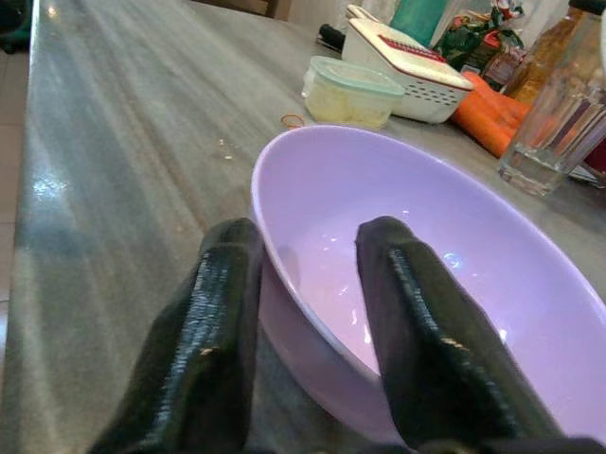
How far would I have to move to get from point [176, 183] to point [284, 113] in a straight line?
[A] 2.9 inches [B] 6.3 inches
[B] 6.3 inches
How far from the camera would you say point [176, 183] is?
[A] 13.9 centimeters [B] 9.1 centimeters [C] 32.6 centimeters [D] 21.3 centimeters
[D] 21.3 centimeters
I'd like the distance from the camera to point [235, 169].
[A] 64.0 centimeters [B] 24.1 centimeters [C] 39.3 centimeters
[B] 24.1 centimeters
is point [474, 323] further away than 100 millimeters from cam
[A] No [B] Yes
[A] No
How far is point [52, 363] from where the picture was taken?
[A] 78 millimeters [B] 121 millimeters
[B] 121 millimeters
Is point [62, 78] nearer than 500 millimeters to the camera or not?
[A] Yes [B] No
[A] Yes
